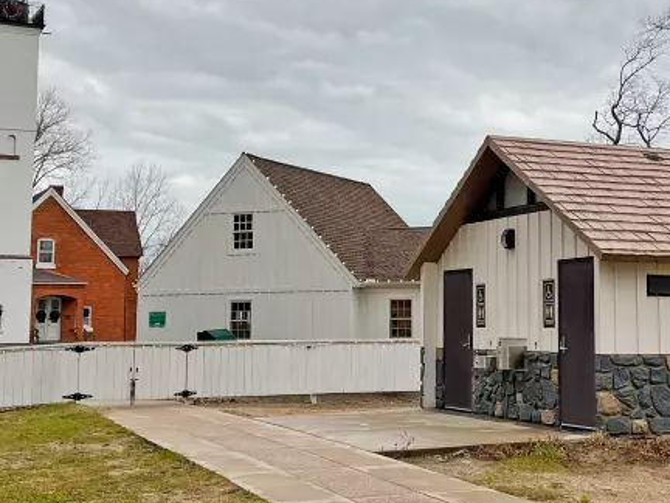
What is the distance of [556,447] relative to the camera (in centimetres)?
1299

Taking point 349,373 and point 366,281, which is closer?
point 349,373

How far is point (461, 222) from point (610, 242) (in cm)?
428

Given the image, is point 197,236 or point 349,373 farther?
point 197,236

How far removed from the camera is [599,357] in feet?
46.0

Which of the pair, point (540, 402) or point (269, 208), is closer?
point (540, 402)

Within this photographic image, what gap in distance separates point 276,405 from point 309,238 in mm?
7738

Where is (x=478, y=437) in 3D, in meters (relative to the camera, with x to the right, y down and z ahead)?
(1.90, 2.45, 13.95)

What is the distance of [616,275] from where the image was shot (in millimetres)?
14194

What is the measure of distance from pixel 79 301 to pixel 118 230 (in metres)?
6.69

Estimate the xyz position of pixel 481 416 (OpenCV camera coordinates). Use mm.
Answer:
(2347, 2639, 16877)

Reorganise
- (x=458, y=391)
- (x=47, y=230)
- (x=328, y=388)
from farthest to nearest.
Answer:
(x=47, y=230) → (x=328, y=388) → (x=458, y=391)

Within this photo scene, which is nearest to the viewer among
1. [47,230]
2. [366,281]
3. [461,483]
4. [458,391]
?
[461,483]

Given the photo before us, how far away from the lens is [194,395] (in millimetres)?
20536

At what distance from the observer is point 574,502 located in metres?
9.79

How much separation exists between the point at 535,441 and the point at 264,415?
603 centimetres

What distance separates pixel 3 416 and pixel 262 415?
13.7 ft

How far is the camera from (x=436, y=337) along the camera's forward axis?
18594mm

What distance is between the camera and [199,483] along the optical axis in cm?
1055

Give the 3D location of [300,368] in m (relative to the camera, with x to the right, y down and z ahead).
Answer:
(-0.68, 2.33, 21.33)

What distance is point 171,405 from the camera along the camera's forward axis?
19.4m

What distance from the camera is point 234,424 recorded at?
52.2 feet

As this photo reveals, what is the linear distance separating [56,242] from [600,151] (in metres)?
33.0
